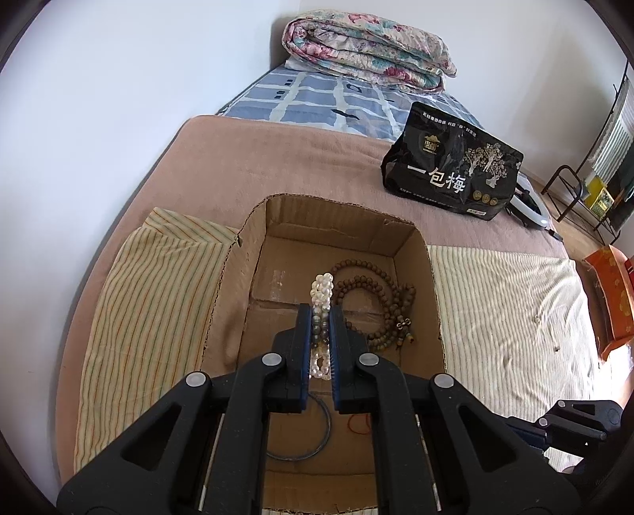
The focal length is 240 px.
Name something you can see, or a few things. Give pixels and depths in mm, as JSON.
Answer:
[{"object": "black snack bag", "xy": [451, 170], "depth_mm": 327}, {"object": "folded floral quilt", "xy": [364, 51], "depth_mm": 737}, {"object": "pink blanket", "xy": [277, 158], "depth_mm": 377}, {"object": "open cardboard box", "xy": [340, 210], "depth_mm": 243}]

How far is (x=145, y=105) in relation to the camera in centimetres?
26.0

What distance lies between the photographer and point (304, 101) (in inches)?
23.26

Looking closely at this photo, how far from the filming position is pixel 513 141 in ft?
4.270

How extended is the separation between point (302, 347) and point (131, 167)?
0.379 meters

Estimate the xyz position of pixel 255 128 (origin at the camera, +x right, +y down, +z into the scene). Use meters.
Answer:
(-0.121, -0.233, 0.420)

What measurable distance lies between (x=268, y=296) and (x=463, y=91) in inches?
67.79

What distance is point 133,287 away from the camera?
20.8 centimetres

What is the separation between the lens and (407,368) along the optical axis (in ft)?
0.662

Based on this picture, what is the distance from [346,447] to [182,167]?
1.386ft

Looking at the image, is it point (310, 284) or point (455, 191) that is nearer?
point (310, 284)

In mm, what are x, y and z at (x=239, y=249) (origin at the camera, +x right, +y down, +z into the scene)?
(-68, 0, 205)

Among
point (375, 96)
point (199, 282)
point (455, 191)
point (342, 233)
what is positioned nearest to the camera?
point (199, 282)

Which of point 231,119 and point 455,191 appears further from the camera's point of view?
point 231,119

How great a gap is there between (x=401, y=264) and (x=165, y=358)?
0.873 feet

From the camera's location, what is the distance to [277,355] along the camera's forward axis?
3.10 inches

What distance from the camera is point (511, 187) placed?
1.052 ft

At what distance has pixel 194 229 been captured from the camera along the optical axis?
0.264 metres
